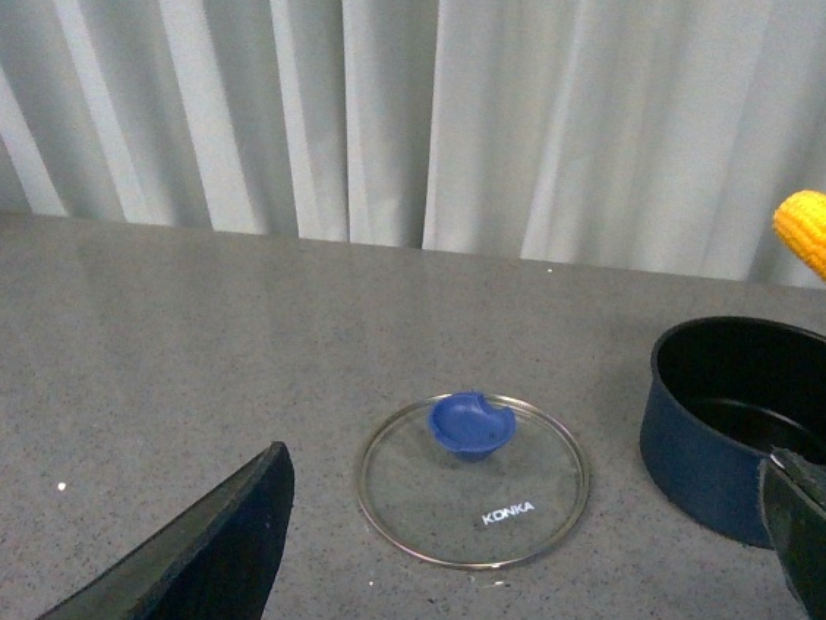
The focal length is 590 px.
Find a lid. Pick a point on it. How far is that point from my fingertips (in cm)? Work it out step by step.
Where the fingertips would meet: pixel (519, 467), depth ~ 10.2 cm
Lid: pixel (473, 481), depth ~ 42.3 cm
Forward = object depth - fingertip depth = 42.3 - 10.2 = 32.1 cm
Right of the fingertips ~ -0.5 cm
Down from the fingertips ~ 7.8 cm
Total distance = sqrt(forward**2 + right**2 + down**2) = sqrt(32.1**2 + (-0.5)**2 + 7.8**2) = 33.0 cm
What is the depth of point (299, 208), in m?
0.764
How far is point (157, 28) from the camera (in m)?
0.687
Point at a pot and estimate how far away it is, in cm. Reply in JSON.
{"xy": [743, 387], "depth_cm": 48.1}
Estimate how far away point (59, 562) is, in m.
0.360
